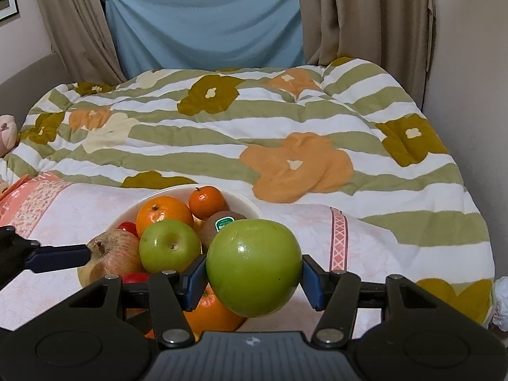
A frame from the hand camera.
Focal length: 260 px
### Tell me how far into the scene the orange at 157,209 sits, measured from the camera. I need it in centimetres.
Depth: 24.8 cm.

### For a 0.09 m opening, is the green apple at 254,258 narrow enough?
Yes

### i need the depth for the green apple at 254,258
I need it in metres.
The green apple at 254,258 sits about 0.115 m away.

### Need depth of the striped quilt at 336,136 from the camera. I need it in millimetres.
It's 662 mm away.

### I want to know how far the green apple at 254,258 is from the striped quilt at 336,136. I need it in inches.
It's about 24.5 in.

